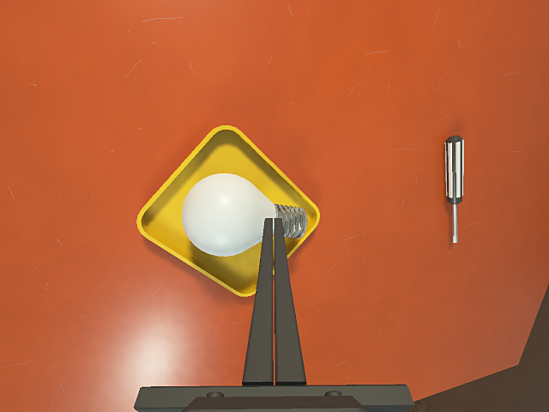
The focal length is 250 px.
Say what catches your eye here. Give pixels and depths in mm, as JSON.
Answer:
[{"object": "bulb", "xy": [233, 215], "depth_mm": 150}, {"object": "screwdriver", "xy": [454, 177], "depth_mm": 261}, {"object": "tray", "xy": [206, 163], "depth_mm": 192}]

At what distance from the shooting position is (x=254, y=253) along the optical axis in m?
0.226

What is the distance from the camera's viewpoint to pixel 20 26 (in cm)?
14.4

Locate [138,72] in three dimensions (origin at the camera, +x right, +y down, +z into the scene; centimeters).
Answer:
(-9.2, -9.0, 16.7)

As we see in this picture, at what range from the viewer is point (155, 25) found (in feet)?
0.534

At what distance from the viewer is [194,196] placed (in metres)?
0.155

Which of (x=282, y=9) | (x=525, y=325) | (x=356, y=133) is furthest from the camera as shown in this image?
(x=525, y=325)

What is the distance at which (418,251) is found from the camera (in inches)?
11.48

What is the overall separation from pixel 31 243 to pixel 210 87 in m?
0.170

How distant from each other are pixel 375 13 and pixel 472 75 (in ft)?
0.417

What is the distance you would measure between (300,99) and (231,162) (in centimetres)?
7.8

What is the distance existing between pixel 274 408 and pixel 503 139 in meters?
0.368

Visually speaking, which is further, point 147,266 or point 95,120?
point 147,266

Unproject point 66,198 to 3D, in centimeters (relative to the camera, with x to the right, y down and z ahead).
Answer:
(-14.7, -0.5, 17.4)

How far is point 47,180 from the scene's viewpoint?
0.551ft

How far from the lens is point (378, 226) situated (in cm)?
26.4

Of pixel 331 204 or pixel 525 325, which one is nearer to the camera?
pixel 331 204

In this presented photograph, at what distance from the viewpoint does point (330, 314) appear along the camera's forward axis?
0.278 m
